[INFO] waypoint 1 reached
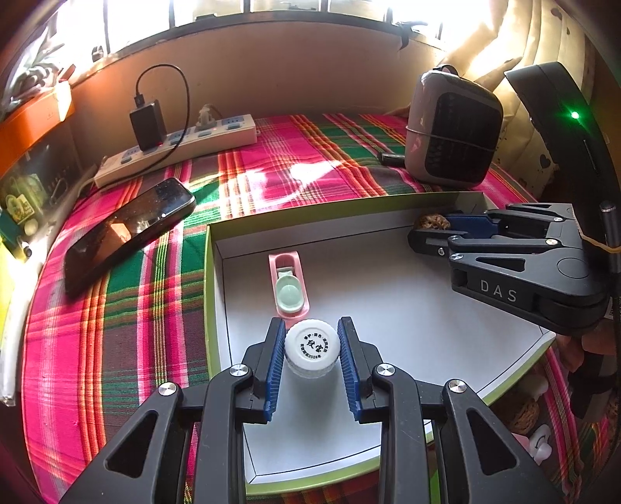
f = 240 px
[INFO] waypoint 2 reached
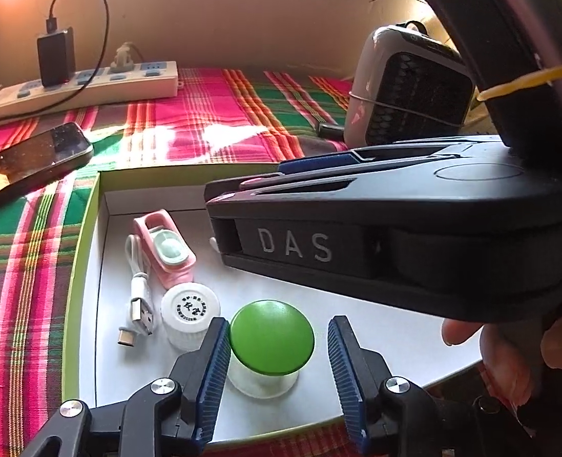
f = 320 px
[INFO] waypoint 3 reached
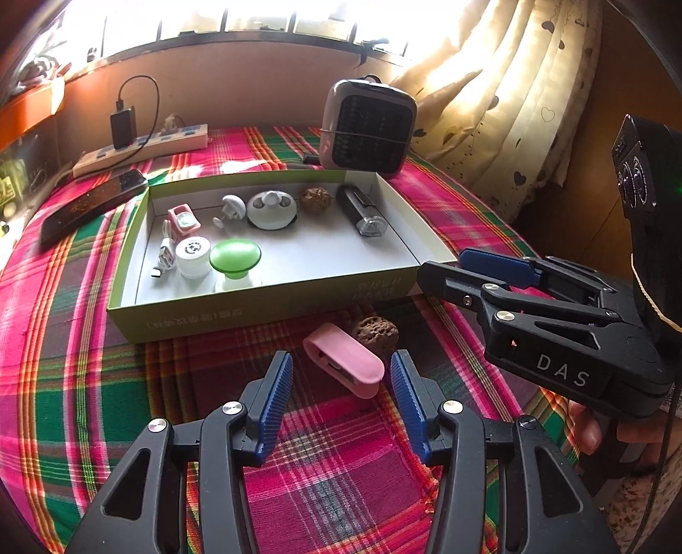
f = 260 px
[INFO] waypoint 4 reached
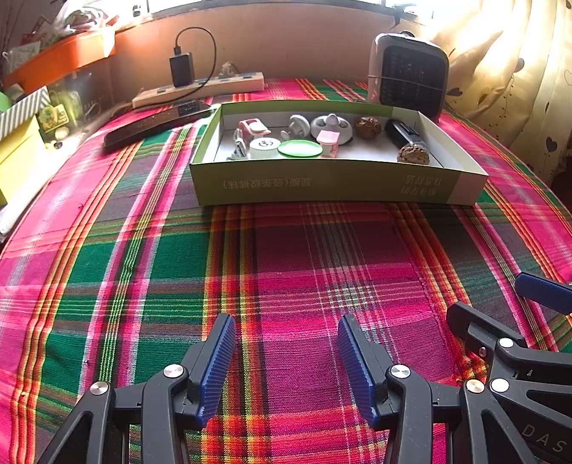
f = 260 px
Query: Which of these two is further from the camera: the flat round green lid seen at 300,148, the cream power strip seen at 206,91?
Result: cream power strip
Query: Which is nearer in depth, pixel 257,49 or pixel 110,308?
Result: pixel 110,308
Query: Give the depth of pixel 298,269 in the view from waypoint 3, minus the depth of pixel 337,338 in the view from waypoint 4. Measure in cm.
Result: 8.1
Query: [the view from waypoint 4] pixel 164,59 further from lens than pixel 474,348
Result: yep
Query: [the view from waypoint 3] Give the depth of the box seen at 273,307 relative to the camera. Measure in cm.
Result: 14.9
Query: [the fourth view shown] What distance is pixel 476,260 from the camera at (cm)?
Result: 15.5
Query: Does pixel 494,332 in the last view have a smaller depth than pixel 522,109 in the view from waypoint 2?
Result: nope
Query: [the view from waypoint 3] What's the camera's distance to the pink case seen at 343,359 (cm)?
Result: 13.2
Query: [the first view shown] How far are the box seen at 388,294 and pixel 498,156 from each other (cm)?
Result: 68.1
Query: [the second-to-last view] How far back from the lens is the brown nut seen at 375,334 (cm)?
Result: 14.2
